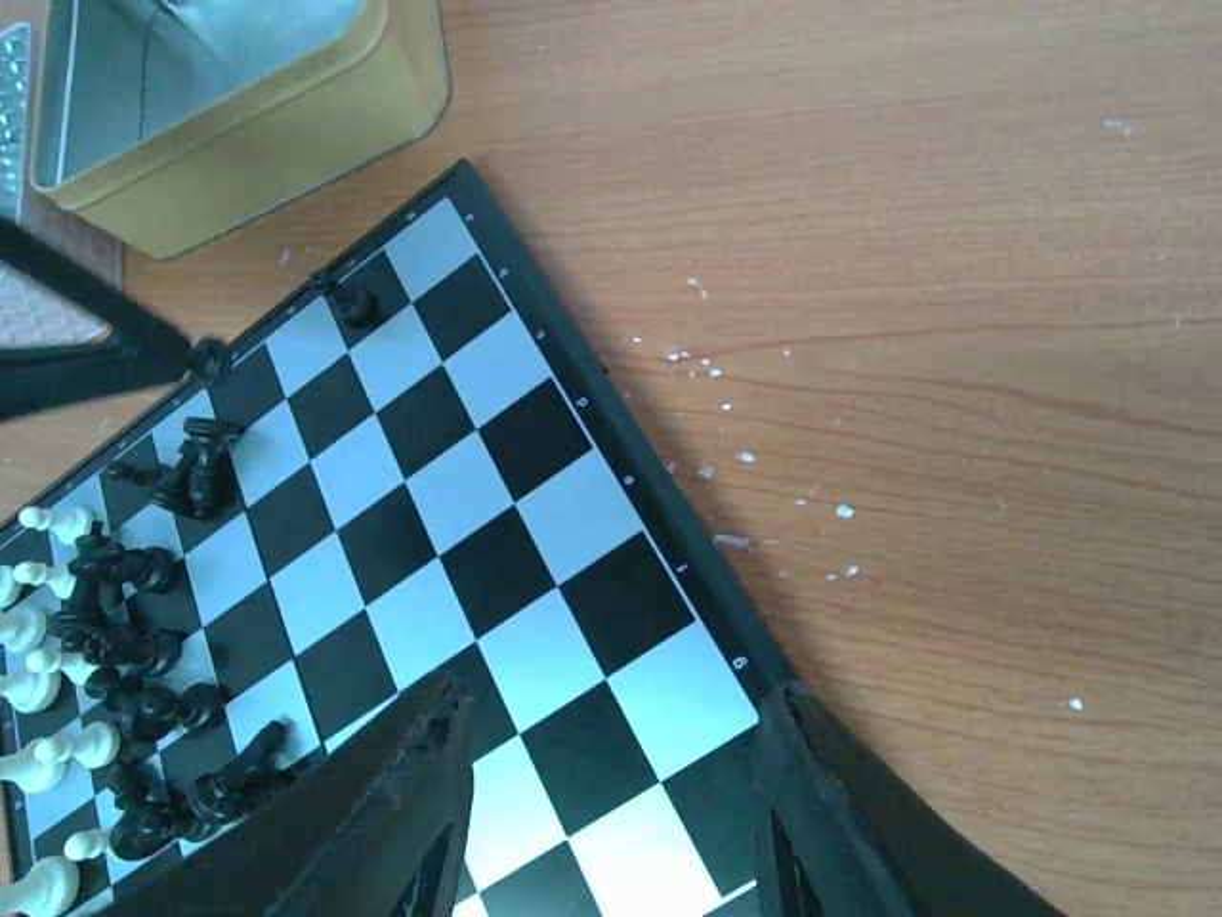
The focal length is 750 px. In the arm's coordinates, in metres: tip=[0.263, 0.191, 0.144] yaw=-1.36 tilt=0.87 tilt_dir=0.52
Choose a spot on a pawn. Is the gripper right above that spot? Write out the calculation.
Pawn: at (31, 692)
Going straight down, the gripper lands at: (782, 708)
Gap right in the image ≈ -0.276 m
Gap up in the image ≈ 0.007 m
Image right, in the arm's axes = (cos(yaw), sin(yaw)) = (cos(-1.36), sin(-1.36)) = (0.209, -0.978)
Image up, in the arm's axes = (-sin(yaw), cos(yaw)) = (0.978, 0.209)
Move = gap right · image right + gap up · image up = -0.276 · (0.209, -0.978) + 0.007 · (0.978, 0.209) = (-0.051, 0.271) m
Target = tip + move = (0.263, 0.191) + (-0.051, 0.271) = (0.212, 0.462) m
Length of the move = √((-0.051)² + 0.271²) = 0.276 m
Lined up (within 0.02 m)? 0.276 ≥ 0.02, so no
